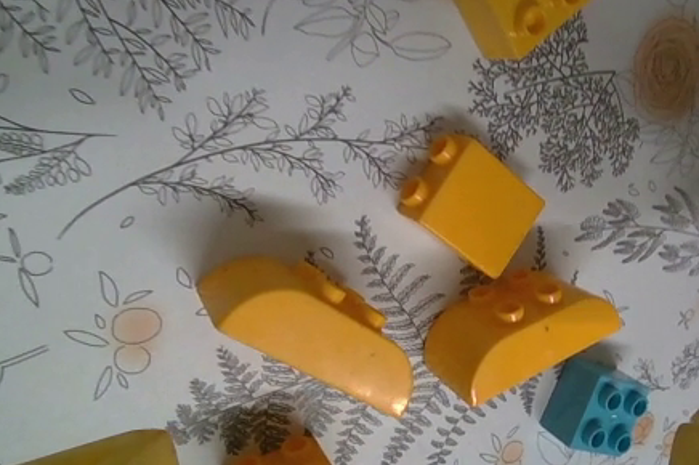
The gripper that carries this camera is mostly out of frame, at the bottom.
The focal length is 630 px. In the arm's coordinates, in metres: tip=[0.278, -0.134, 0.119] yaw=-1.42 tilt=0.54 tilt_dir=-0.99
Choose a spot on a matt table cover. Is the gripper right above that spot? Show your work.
Matt table cover: pixel (56, 80)
Where the gripper would land: (279, 303)
Gap right in the picture: about -0.043 m
Gap up in the picture: about 0.056 m
Picture right, in the arm's axes = (cos(yaw), sin(yaw)) = (cos(-1.42), sin(-1.42)) = (0.150, -0.989)
Picture up, in the arm's axes = (-sin(yaw), cos(yaw)) = (0.989, 0.150)
Move = gap right * picture right + gap up * picture up = -0.043 * (0.150, -0.989) + 0.056 * (0.989, 0.150) = (0.049, 0.051) m
New position = tip + move = (0.278, -0.134) + (0.049, 0.051) = (0.327, -0.083) m
Length of the move = sqrt(0.049^2 + 0.051^2) = 0.071 m
Lined up (within 0.02 m)? 0.071 >= 0.02, so no
